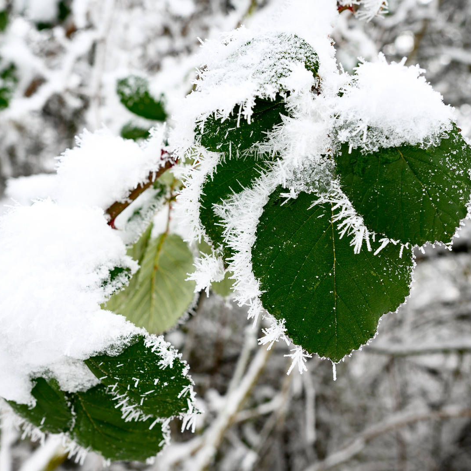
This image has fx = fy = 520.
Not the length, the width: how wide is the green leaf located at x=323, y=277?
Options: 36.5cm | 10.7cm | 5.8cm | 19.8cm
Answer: 5.8cm
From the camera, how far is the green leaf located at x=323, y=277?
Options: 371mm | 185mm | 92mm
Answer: 185mm
